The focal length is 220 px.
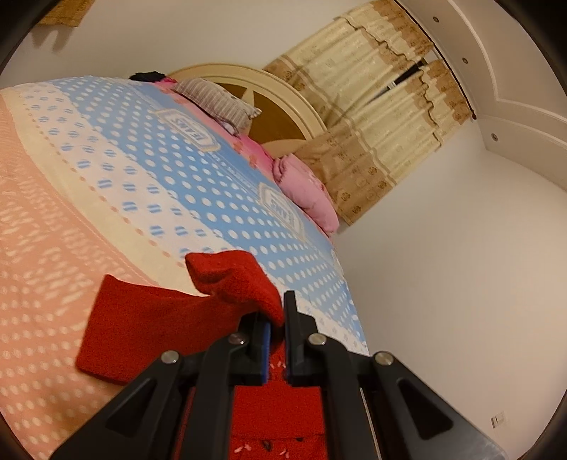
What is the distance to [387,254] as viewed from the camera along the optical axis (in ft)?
6.284

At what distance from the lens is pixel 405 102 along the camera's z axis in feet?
4.353

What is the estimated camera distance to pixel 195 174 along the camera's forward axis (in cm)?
57.2

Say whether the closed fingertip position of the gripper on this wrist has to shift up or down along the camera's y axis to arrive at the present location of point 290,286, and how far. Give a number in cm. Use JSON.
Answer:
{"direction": "down", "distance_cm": 8.7}

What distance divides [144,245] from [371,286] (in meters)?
1.957

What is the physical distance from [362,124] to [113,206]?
175.0 centimetres

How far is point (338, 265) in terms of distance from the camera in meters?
1.167

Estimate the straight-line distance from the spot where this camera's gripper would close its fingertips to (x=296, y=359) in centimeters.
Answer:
6.3

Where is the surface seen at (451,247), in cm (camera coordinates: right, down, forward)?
(138.8, 3.9, 131.9)

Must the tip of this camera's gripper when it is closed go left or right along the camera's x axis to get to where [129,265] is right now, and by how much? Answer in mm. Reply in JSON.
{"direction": "left", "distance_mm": 210}

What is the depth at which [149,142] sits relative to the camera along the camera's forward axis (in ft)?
1.565

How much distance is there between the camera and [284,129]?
1509 millimetres

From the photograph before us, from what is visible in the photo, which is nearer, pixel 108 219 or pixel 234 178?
pixel 108 219

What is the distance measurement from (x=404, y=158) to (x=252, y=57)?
1545 millimetres

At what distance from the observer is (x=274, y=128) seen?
1.510 metres

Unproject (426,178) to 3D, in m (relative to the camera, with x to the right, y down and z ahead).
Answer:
(1.464, -0.624, 1.700)

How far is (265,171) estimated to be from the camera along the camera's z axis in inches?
48.92

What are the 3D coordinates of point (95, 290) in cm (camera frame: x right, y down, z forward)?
(-22.4, 6.0, 19.2)

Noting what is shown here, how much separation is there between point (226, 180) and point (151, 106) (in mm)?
465

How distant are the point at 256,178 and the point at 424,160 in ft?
5.639

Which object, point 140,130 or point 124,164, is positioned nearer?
point 124,164

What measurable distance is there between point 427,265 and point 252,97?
1913 millimetres

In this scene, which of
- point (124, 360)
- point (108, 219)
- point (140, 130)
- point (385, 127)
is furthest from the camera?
point (385, 127)

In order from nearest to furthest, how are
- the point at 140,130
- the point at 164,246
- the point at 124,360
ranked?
1. the point at 124,360
2. the point at 164,246
3. the point at 140,130

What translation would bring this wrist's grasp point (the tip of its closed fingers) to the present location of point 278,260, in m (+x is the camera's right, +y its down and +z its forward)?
(0.002, 0.020, 0.499)

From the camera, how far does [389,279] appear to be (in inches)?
67.84
